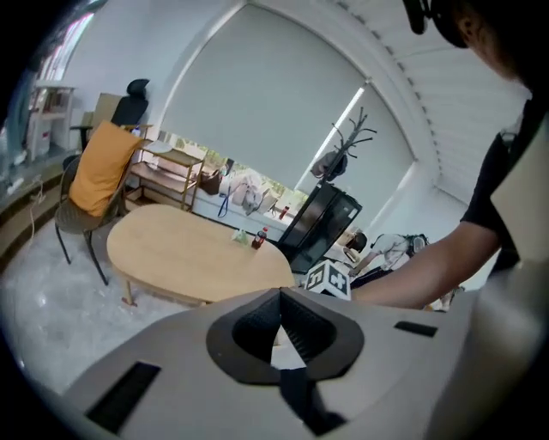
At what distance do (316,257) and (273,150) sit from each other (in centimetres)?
131.7

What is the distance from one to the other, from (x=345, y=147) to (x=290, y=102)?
784 mm

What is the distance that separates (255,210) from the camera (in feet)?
4.61

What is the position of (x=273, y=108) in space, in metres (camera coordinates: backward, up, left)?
(-1.111, 1.165, 0.023)

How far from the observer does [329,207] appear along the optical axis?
44.29 inches

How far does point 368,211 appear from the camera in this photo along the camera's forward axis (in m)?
2.01

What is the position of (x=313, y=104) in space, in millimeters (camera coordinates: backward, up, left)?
(-1125, 1283, -422)

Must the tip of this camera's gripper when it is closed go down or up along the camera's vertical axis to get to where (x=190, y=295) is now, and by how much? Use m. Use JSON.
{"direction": "down", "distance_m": 0.231}

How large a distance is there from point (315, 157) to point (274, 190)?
652mm

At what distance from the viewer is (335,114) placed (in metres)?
1.20

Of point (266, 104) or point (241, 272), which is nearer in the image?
point (241, 272)

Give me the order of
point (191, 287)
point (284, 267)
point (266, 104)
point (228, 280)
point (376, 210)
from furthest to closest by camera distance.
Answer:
point (376, 210) > point (266, 104) > point (284, 267) > point (228, 280) > point (191, 287)

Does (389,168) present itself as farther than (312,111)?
Yes

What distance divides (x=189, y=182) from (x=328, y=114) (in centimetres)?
166.9

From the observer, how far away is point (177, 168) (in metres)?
1.11

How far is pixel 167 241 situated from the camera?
51.5 cm

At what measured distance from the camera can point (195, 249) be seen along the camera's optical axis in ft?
1.89

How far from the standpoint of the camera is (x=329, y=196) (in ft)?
3.77

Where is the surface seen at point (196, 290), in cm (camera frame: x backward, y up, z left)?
(-42.5, -27.8, 31.1)

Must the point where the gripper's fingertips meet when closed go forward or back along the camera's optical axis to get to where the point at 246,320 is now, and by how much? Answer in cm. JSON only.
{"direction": "back", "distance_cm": 4.7}

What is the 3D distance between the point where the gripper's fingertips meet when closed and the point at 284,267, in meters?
0.76

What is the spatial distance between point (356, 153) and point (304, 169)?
2.488 feet

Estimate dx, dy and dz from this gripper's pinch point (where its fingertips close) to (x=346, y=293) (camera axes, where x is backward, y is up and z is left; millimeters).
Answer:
(-88, -79, -119)

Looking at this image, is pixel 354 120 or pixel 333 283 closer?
pixel 333 283

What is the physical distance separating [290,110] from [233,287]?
5.367 ft

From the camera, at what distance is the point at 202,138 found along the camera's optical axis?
114.6cm

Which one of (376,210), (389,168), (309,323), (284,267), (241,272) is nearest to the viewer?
(309,323)
